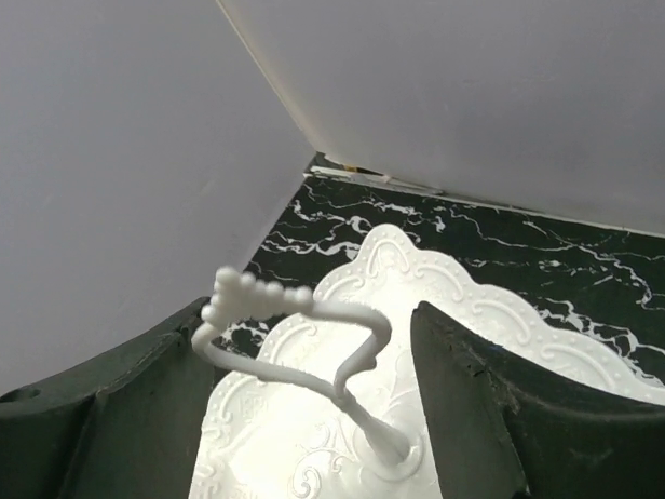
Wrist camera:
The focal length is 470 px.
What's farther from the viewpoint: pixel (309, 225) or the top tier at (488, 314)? pixel (309, 225)
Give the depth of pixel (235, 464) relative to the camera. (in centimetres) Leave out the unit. 18.3
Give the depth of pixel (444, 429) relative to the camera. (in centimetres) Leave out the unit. 10.9
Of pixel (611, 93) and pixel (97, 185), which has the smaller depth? pixel (611, 93)
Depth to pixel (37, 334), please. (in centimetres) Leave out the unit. 46.4
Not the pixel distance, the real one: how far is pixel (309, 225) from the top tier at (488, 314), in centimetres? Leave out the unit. 46.1
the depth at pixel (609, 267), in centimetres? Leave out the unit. 43.9
